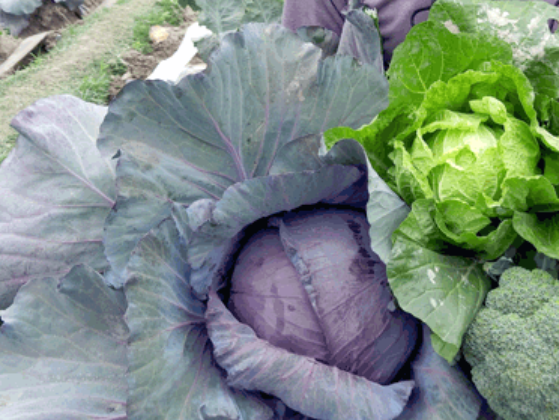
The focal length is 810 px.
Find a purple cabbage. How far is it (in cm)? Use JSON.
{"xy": [322, 294], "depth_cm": 75.2}
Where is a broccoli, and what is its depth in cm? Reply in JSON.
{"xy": [541, 353], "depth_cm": 67.6}
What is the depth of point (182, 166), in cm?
79.6
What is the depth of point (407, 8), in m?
1.111
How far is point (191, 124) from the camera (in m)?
0.791
